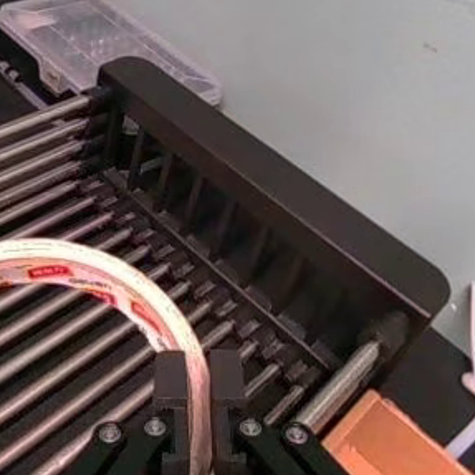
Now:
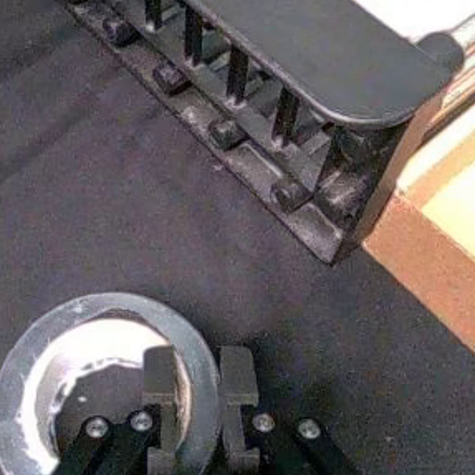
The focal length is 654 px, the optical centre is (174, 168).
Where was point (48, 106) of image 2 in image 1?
out of view
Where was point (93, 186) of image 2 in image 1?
out of view
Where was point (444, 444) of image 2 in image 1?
out of view
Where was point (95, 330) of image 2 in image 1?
out of view
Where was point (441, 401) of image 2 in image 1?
out of view
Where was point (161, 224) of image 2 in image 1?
out of view
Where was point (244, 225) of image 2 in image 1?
out of view
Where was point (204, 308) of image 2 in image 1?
out of view
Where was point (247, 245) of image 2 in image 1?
out of view
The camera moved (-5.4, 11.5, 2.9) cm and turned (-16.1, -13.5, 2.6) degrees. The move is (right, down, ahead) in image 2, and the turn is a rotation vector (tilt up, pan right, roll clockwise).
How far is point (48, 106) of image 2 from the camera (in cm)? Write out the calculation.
Same point in image 1: out of view, so can't triangulate
Depth ≈ 25.2 cm
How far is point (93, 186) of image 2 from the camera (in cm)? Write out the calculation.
Same point in image 1: out of view, so can't triangulate
Depth ≈ 23.1 cm
